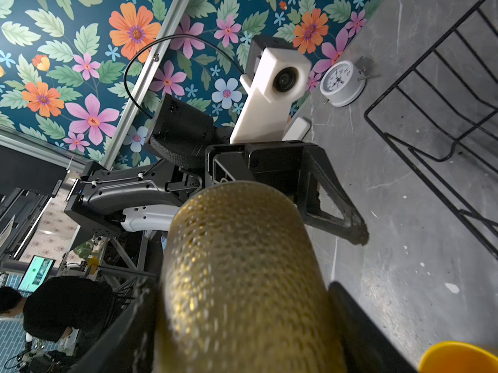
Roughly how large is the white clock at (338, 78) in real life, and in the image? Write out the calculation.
Actual size ≈ 9.2 cm
Endpoints: (329, 68), (356, 97)
Apparent size = √((356 − 329)² + (97 − 68)²) = 40 px
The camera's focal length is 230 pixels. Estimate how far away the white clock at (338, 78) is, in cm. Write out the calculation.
Depth = focal length × actual size ÷ apparent size = 230 × 9.2 ÷ 40 = 52.9 cm
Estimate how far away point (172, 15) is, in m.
0.528
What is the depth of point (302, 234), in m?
0.093
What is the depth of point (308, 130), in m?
0.602
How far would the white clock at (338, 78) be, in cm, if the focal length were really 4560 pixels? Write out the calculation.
Depth = focal length × actual size ÷ apparent size = 4560 × 9.2 ÷ 40 = 1048.8 cm
